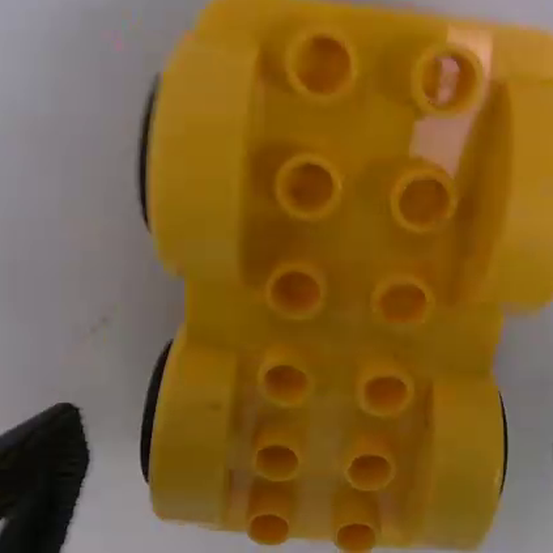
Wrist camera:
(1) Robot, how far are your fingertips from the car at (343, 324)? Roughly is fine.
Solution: Around 3cm.
